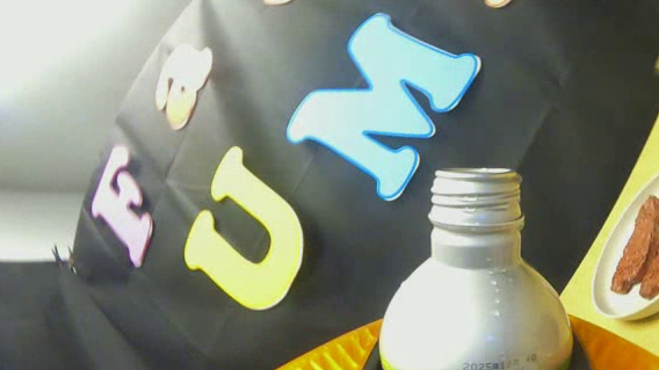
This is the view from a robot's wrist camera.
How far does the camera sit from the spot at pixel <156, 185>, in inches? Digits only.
37.5

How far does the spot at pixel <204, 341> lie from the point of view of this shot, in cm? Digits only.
83.3

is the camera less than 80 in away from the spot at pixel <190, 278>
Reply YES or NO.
YES

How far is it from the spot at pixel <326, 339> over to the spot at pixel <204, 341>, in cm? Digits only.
35.7

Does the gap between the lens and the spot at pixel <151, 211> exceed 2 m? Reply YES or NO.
NO

